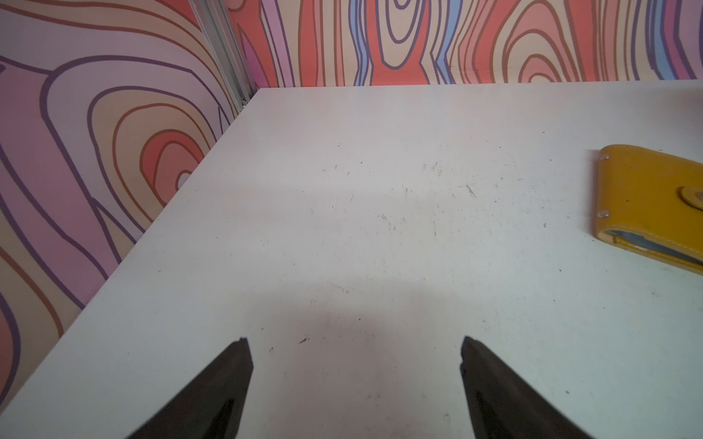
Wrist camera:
What's the forward offset of the yellow wallet from the fingertips along the tool axis?

about 107mm

how much do we translate the arm in the plane perpendicular to the gripper's axis to target the yellow wallet

215mm right and 11mm up

